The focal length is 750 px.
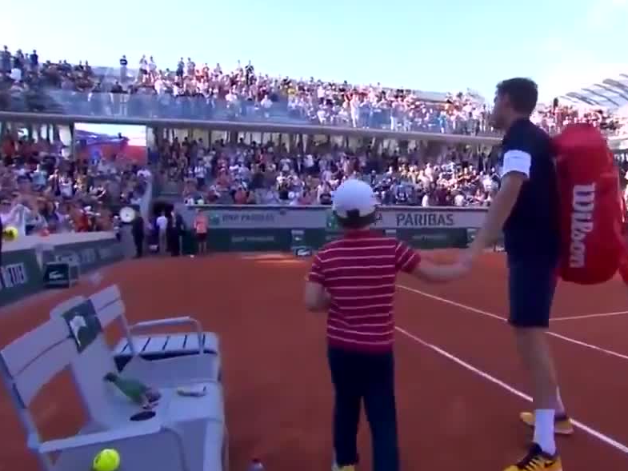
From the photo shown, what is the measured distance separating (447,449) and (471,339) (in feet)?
13.6

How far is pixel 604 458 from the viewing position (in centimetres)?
448

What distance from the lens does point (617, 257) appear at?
385 centimetres

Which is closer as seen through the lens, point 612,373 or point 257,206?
point 612,373

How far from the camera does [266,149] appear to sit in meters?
36.8

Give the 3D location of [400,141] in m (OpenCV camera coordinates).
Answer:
(4.62, -5.04, 39.87)

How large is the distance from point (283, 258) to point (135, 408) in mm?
22018

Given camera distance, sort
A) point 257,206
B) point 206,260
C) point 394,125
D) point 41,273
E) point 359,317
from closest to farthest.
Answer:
point 359,317 < point 41,273 < point 206,260 < point 257,206 < point 394,125

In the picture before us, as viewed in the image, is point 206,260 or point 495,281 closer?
point 495,281

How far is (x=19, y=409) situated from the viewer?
289cm

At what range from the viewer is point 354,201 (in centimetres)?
333

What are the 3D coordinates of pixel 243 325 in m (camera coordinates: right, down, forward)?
(-0.96, 1.23, 10.37)

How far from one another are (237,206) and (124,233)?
5.20m

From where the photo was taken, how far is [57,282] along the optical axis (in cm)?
1617

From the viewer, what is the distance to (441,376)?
6854mm

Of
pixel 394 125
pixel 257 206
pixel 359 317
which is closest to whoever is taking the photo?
pixel 359 317

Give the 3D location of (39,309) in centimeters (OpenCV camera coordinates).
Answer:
(-453, 122, 1272)

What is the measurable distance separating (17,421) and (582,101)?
46.5 metres

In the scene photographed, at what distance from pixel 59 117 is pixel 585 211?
3029 cm

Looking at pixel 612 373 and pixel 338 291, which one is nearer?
pixel 338 291

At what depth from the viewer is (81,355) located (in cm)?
381

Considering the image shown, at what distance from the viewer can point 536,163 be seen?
4.00 m

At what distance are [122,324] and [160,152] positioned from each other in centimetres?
3005
